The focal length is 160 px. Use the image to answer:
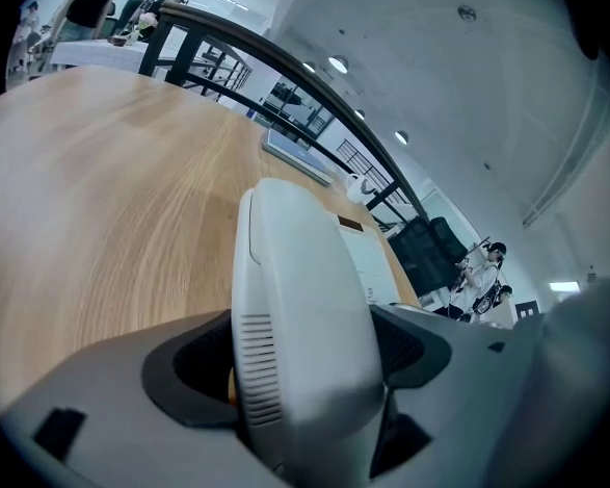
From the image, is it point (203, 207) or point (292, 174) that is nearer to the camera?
point (203, 207)

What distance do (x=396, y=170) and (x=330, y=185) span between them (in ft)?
2.384

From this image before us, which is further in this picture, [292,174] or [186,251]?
[292,174]

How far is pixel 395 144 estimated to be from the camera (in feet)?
15.077

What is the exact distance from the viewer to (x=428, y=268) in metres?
0.935

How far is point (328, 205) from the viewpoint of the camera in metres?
0.370

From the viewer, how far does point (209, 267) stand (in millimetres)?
123

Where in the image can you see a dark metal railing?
(261, 46)

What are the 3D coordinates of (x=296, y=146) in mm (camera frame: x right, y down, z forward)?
(-24, -300, 429)

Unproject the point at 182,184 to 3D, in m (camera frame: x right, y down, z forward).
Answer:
(-0.140, -0.067, 0.143)

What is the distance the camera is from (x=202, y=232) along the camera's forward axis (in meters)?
0.135

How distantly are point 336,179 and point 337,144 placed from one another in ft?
21.207

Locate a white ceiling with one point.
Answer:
(485,97)

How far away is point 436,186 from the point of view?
4182mm

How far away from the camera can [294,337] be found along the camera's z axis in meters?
0.064

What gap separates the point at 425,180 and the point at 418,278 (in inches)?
203.38

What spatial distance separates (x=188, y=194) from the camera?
144mm

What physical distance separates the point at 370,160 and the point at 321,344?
22.468 ft
